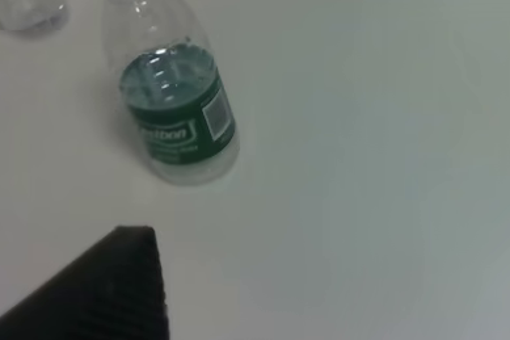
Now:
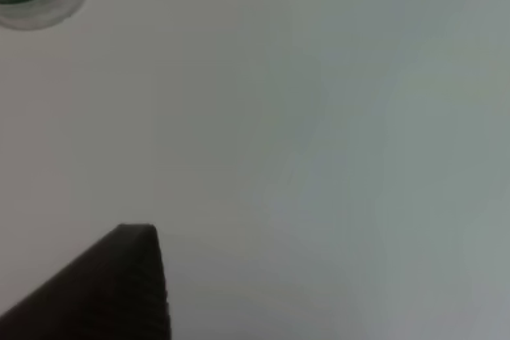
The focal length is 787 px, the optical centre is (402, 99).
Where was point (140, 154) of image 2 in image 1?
[270, 306]
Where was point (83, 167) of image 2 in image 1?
[221, 312]
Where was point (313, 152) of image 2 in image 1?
[419, 320]
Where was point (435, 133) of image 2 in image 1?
out of view
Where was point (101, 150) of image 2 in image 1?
[237, 299]
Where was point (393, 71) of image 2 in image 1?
[493, 252]
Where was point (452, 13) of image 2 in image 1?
out of view
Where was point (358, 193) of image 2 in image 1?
out of view
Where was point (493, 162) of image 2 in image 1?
out of view
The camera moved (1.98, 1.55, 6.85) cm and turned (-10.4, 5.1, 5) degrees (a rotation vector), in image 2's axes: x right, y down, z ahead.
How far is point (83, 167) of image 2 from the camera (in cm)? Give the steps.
In image 1: (221, 312)
Lens distortion: small
Corrected for the turn = (221, 312) rotated by (10.4, -5.1, -5) degrees = (166, 185)
Shift in x = 166 - 83 = 83 px
Pixels from centre = 166 - 402 = -236 px
Depth = (focal length * move right - pixels from centre * move ahead) / shift = (787 * 1.98 - (-236) * 6.85) / 83 = (1558.26 - (-1616.6)) / 83 = 3174.86 / 83 = 38.3 cm
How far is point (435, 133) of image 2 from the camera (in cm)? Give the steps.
In image 1: out of view, so can't triangulate
Estimated depth ≈ 39.4 cm
